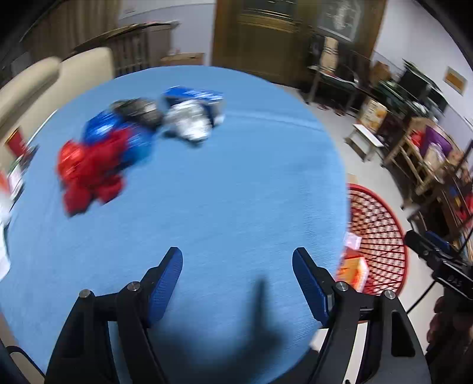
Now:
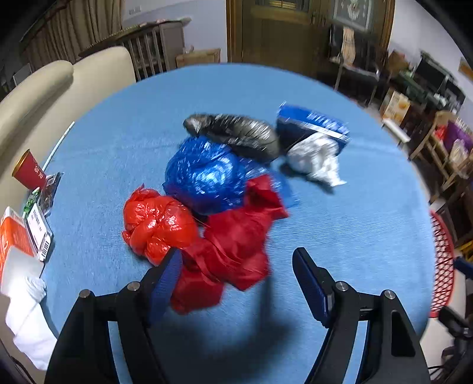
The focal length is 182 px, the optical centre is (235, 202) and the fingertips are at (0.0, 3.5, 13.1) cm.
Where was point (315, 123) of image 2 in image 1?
[188, 95]
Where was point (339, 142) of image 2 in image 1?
[206, 106]
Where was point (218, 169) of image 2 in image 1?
[103, 126]
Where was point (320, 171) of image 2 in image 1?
[186, 131]
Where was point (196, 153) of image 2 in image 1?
[98, 118]
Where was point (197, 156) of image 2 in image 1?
[97, 120]
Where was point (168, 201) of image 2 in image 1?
[78, 147]
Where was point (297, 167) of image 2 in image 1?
[170, 129]
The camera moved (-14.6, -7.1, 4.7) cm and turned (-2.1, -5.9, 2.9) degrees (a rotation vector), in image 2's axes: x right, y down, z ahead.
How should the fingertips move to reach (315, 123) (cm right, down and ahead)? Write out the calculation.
Match in image 1: (188, 95)
Lens distortion: too large to triangulate
Depth ~ 18.1 cm
Right of the camera ~ 9.2 cm
Down from the camera ~ -9.2 cm
From the fingertips = (right, down, depth) - fingertips = (9.2, -9.2, 18.1) - (0.0, 3.5, 13.1) = (9.2, -12.7, 5.0) cm
Between the fingers? no
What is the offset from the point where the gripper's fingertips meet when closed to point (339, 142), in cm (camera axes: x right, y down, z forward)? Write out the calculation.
Match in image 1: (206, 106)
Lens distortion: too large to triangulate
Depth ~ 17.4 cm
Right of the camera ~ 11.8 cm
Down from the camera ~ -6.8 cm
From the fingertips = (right, down, depth) - fingertips = (11.8, -6.8, 17.4) - (0.0, 3.5, 13.1) = (11.8, -10.3, 4.3) cm
Between the fingers? no
